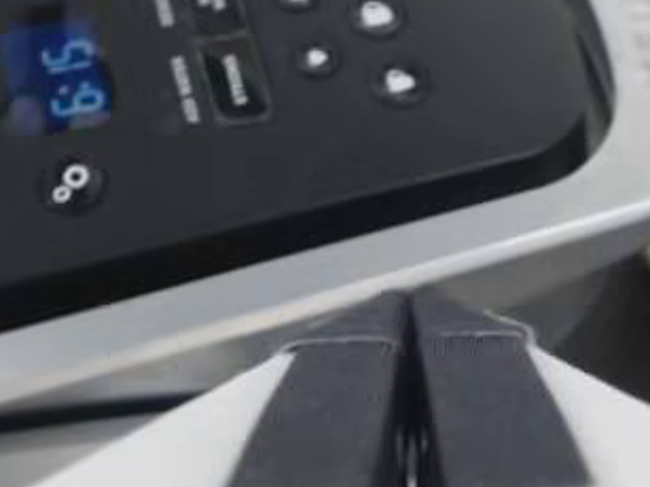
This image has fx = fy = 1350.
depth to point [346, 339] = 0.106 m
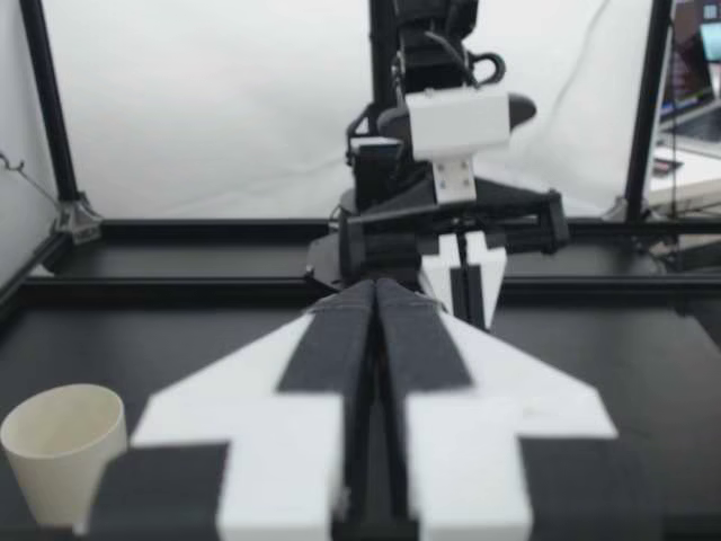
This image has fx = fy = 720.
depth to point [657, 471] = 0.547 m
